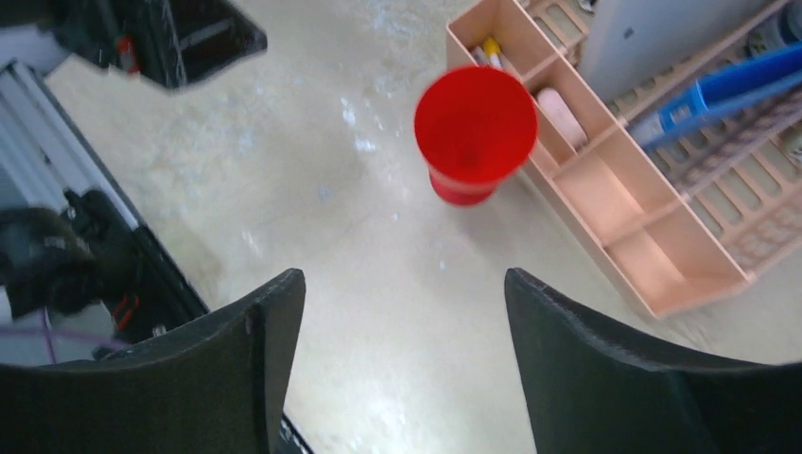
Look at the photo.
What is the depth gap between the gripper fingertips and the pink eraser near (549, 99), along the approach direction only (millimeters)?
254 mm

Where is the pink eraser near (549, 99) left-right relative to the gripper fingers, and how far (millimeters)?
right by 134 mm

